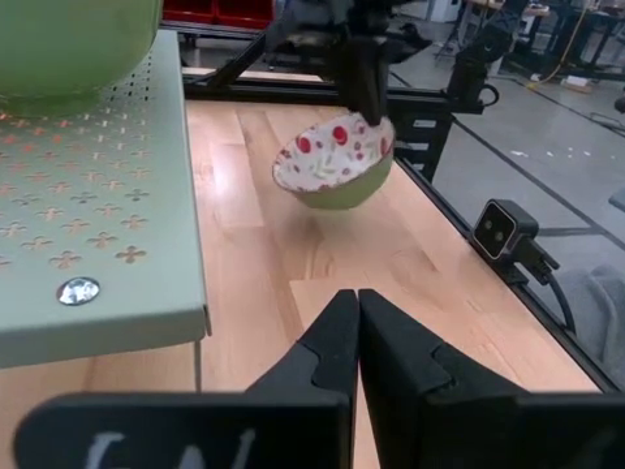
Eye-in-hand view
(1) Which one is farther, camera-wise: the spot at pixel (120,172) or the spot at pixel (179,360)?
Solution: spot at pixel (179,360)
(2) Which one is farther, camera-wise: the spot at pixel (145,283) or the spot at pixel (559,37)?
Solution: spot at pixel (559,37)
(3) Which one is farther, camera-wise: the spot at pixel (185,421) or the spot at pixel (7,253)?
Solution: spot at pixel (7,253)
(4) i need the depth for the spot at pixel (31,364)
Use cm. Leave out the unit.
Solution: 9.4
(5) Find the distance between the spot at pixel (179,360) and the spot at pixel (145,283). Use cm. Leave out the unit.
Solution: 17.8
